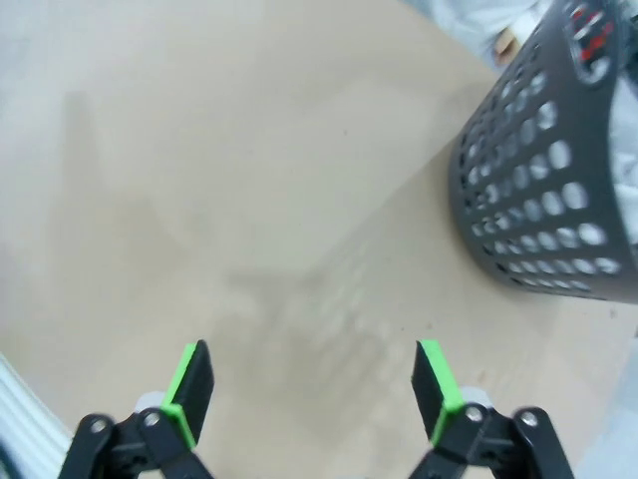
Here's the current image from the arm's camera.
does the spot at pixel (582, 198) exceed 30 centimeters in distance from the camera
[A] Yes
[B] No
[B] No
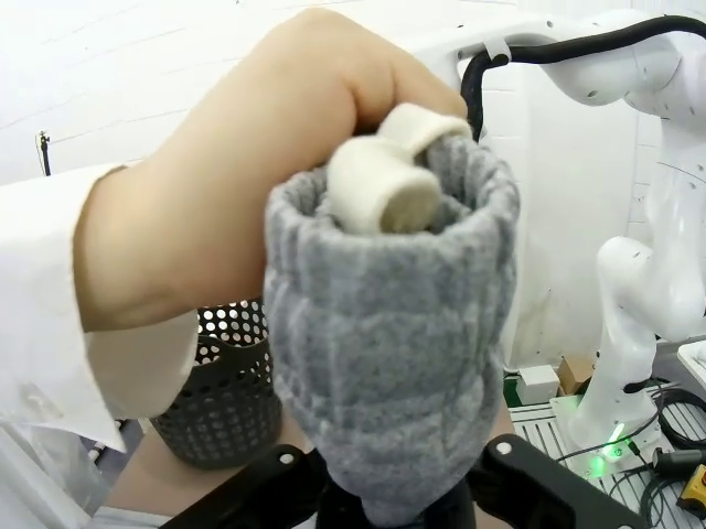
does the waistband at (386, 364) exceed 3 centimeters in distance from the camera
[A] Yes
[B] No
[A] Yes
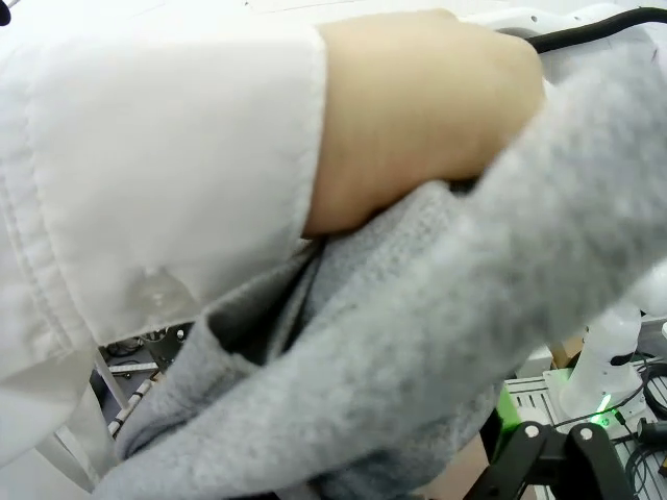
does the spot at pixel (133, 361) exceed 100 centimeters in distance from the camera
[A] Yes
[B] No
[A] Yes
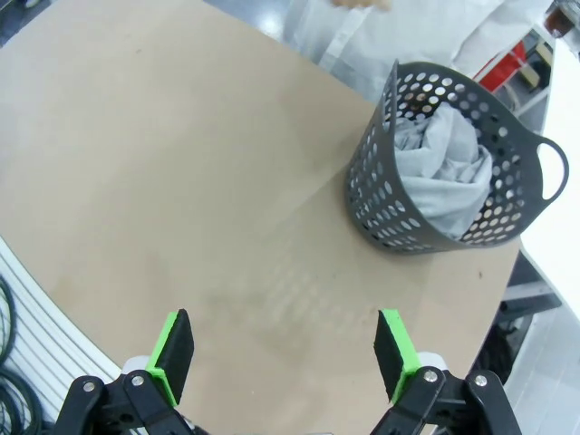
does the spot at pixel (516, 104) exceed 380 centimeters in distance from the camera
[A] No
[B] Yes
[A] No
